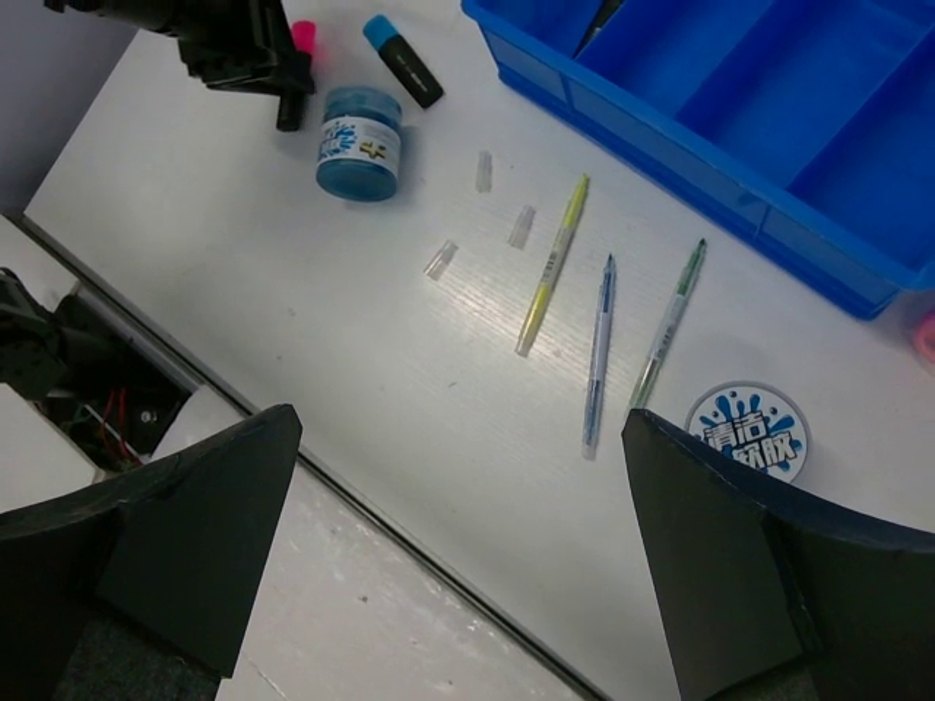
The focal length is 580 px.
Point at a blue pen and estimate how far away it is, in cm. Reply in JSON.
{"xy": [608, 288], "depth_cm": 40.7}
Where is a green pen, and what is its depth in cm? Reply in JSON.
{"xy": [690, 276], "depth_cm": 39.2}
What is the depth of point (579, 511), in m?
0.387
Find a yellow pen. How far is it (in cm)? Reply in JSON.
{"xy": [573, 215], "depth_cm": 42.6}
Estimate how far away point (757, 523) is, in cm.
7.8
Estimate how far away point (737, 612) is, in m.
0.084
